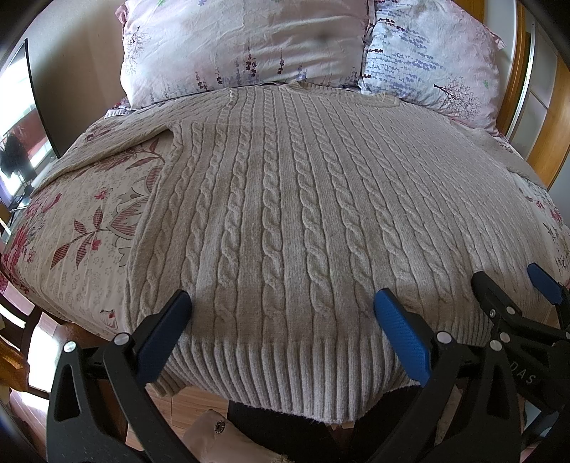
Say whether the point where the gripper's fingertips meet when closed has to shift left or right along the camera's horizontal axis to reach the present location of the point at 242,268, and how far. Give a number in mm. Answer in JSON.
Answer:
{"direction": "left", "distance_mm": 22}

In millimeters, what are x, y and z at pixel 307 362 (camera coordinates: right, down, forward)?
(11, 61, 90)

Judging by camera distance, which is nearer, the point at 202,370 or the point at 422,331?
the point at 422,331

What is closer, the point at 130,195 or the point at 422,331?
the point at 422,331

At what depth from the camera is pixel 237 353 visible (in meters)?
0.09

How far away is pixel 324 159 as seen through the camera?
18.5 cm

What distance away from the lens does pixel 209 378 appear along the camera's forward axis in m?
0.09

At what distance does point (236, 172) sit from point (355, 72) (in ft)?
1.24

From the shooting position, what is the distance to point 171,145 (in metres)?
0.21

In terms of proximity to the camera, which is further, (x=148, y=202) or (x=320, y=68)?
(x=320, y=68)

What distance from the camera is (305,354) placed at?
0.301ft

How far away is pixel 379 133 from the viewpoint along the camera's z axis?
0.23m

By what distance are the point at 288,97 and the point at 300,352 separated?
1.119ft

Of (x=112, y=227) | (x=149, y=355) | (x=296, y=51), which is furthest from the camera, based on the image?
(x=296, y=51)

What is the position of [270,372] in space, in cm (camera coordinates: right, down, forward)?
(-0.6, 6.6, 8.8)

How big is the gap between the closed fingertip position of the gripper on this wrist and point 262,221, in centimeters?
4.5

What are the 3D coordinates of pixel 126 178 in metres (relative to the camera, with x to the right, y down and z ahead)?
(-0.175, -0.060, 0.193)

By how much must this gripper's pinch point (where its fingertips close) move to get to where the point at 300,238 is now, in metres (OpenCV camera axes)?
(0.010, -0.031, 0.000)

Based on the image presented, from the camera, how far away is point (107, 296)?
0.366 feet

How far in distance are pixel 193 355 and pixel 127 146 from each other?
28.9cm

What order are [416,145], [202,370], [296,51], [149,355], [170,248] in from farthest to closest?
[296,51]
[416,145]
[170,248]
[202,370]
[149,355]

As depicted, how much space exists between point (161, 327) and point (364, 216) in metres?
0.13

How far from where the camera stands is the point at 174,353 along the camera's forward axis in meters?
0.09

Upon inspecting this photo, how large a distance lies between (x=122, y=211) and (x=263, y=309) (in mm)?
159

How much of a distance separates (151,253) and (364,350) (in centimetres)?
13.8

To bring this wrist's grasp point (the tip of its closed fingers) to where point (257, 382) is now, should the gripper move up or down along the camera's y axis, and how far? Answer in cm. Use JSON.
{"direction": "down", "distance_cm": 3.8}

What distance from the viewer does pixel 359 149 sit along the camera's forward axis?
199 millimetres
